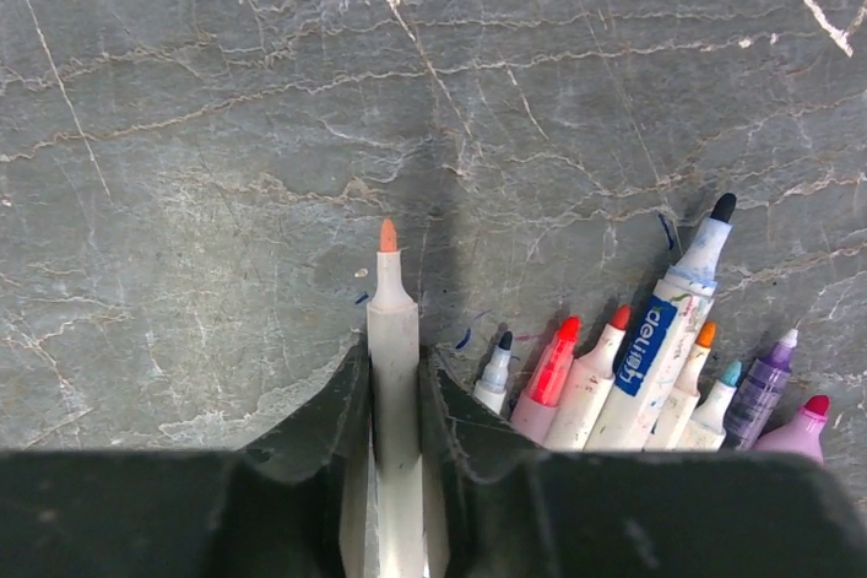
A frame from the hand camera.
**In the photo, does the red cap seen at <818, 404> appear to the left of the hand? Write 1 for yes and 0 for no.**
0

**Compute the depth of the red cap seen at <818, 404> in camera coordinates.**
155 mm

